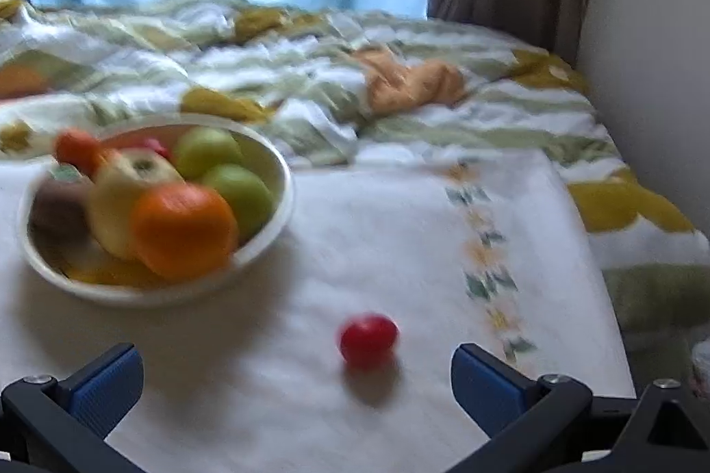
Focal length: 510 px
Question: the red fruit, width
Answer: 3.2 cm.

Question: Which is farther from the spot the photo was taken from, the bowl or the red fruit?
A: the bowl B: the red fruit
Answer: A

